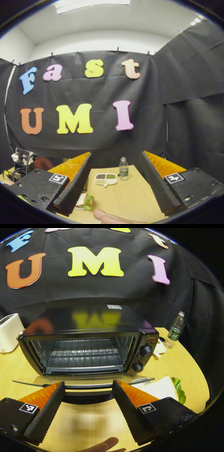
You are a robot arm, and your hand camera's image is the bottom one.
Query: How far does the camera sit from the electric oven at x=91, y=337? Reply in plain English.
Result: The z-distance from the camera to the electric oven at x=91, y=337 is 18.9 centimeters.
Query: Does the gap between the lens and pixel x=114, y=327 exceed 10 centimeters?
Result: yep
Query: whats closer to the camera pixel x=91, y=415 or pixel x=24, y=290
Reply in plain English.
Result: The nearer to the camera, of pixel x=91, y=415 and pixel x=24, y=290, is pixel x=91, y=415.
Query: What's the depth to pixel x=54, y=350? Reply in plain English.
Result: From where the picture was taken, pixel x=54, y=350 is about 30.5 centimeters away.
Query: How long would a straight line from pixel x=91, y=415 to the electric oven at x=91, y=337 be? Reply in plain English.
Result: The distance separating pixel x=91, y=415 and the electric oven at x=91, y=337 is roughly 22.8 centimeters.
